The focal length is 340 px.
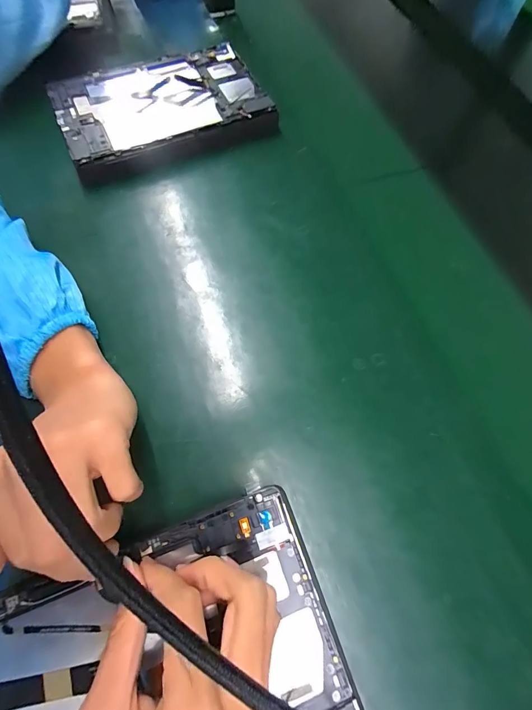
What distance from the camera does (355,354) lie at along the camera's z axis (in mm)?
321

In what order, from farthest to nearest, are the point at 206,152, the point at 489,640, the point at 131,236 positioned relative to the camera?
1. the point at 206,152
2. the point at 131,236
3. the point at 489,640

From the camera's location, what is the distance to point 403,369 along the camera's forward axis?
314 millimetres

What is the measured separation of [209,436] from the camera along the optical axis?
282 mm

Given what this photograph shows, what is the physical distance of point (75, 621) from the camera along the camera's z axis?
8.35 inches

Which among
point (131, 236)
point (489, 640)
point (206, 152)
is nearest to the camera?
point (489, 640)

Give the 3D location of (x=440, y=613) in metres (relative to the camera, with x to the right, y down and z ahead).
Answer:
(0.124, 0.184, 0.240)

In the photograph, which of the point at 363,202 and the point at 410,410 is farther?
the point at 363,202

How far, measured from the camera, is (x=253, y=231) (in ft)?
1.201

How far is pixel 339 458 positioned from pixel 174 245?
0.269m

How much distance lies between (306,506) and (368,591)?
7.1 centimetres

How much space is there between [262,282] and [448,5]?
1.493 metres

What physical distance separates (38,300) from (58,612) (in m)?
0.214

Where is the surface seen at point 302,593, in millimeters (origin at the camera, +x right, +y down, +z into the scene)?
(24, 157, 223)

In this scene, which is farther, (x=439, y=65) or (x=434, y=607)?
(x=439, y=65)

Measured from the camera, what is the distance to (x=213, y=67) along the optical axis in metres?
0.446

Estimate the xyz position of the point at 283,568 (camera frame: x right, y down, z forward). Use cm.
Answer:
(1.2, 14.4, 22.8)

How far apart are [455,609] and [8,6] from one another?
0.715 metres

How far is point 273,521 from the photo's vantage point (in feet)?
0.778

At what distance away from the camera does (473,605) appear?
0.801 feet

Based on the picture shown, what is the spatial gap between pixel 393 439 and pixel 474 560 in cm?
10.3

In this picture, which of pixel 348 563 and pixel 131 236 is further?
pixel 131 236

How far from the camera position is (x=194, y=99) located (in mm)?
422
